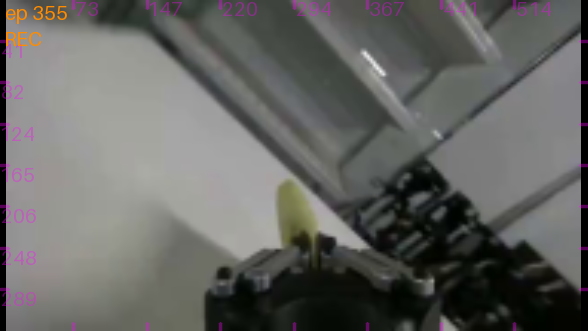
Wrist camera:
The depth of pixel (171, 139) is 38 centimetres.
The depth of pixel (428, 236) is 137 centimetres.
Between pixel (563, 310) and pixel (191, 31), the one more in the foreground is pixel (191, 31).
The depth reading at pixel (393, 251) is 138 centimetres.
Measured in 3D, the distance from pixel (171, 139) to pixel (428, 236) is 131 centimetres.
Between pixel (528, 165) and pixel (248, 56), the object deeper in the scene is pixel (528, 165).
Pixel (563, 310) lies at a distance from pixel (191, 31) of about 215 centimetres.
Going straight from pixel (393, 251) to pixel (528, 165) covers 103 centimetres.
